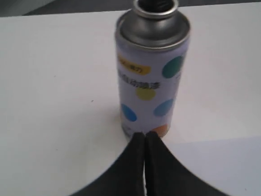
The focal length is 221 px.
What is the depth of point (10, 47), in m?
0.354
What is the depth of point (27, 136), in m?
0.256
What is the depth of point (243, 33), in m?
0.393
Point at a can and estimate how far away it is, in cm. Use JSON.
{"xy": [151, 72], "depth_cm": 16.5}
